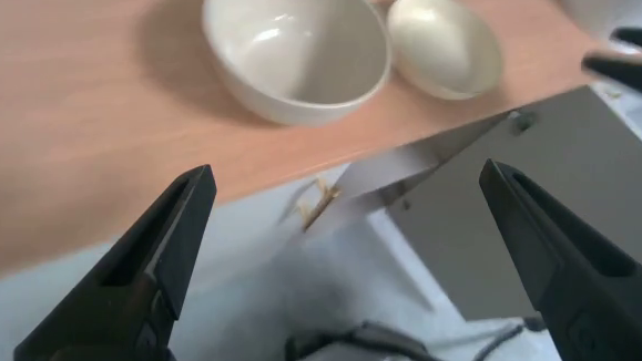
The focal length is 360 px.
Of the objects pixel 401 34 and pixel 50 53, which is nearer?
pixel 50 53

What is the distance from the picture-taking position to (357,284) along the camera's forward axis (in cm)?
107.9

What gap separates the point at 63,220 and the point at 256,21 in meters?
0.212

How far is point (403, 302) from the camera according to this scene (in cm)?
110.2

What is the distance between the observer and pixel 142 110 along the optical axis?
275 mm

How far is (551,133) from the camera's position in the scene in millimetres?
586

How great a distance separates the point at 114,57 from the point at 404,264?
103.6cm

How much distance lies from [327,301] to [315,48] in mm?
850

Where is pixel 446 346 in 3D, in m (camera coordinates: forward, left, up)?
(1.095, -0.388, -0.515)

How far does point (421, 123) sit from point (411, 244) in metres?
0.749

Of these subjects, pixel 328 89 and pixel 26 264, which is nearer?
pixel 26 264

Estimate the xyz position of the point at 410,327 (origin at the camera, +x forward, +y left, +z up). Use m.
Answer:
(1.082, -0.274, -0.449)

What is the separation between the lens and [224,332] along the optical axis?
0.915 meters

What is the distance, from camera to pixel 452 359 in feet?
3.571

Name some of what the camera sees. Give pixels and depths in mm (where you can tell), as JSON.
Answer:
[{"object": "deep bowl", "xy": [296, 42], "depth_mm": 326}, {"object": "shallow bowl", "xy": [444, 42], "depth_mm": 404}, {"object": "white container", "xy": [601, 0]}]

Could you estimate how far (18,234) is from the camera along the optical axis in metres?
0.224

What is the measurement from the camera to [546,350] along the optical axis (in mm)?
1188

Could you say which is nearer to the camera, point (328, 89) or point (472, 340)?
point (328, 89)
